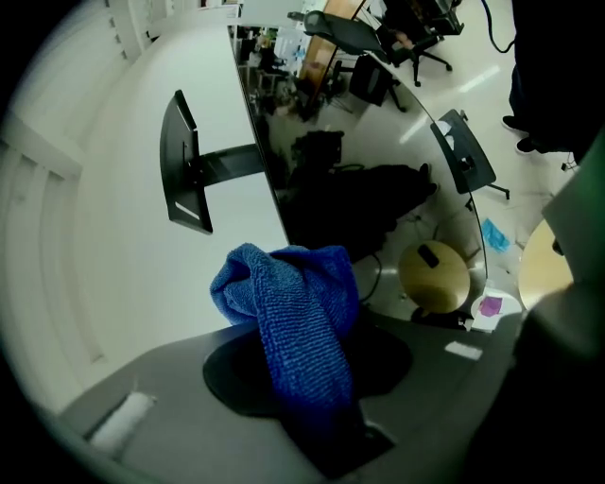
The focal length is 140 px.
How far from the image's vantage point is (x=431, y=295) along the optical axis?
809 millimetres
